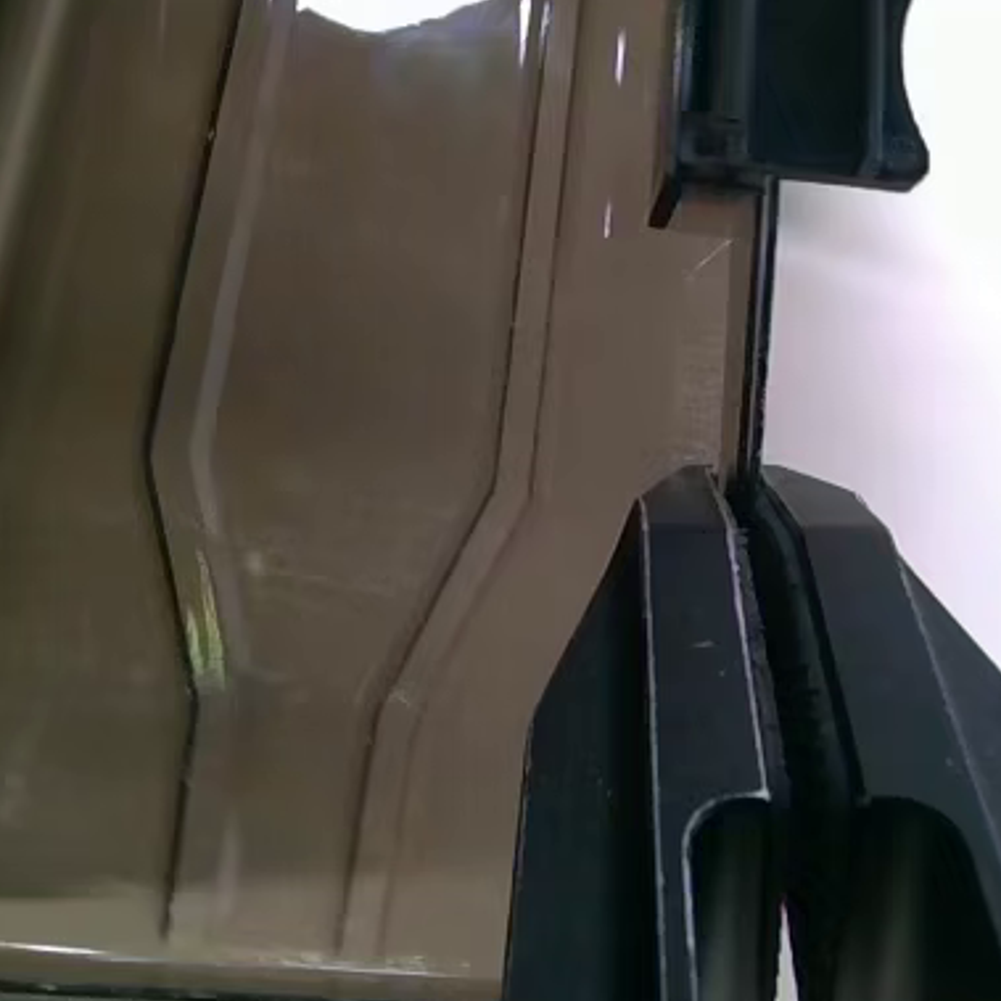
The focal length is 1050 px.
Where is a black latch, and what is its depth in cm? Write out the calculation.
Location: (793, 11)
Opposite edges: (677, 21), (901, 21)
Span in pixels = 901 - 677 = 224 px
True span ≈ 2.5 cm
Distance from the camera = focal length · true span / span in pixels = 1050 · 2.5 / 224 = 11.7 cm
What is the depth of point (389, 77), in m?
0.130
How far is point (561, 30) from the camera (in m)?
0.133
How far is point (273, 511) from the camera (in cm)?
11.7
